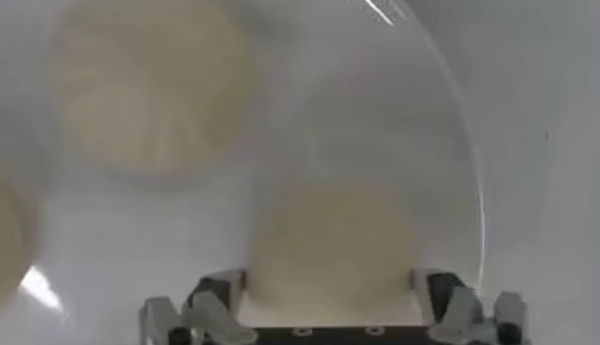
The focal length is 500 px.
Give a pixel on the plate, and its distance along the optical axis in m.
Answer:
(453, 166), 0.259 m

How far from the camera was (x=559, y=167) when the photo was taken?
10.40 inches

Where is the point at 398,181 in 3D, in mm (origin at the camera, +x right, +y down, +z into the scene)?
(50, 5, 257)

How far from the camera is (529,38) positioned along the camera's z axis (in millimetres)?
254

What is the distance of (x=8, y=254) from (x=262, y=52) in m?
0.154

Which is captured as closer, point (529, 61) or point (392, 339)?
point (392, 339)

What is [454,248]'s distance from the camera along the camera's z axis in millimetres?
265

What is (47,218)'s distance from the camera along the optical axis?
244 mm

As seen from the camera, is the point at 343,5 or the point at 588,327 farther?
the point at 588,327

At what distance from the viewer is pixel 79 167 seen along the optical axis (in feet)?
0.798

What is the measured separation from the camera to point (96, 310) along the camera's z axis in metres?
0.249

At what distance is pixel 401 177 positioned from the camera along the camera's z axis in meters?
0.257

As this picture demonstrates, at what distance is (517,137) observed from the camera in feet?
0.846

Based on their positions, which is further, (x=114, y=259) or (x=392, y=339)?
(x=114, y=259)

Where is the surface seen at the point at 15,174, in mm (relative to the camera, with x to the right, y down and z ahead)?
(-137, 1, 241)

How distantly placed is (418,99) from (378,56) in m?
0.029

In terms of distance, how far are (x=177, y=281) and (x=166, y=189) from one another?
1.84 inches

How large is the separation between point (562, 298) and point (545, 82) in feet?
0.385
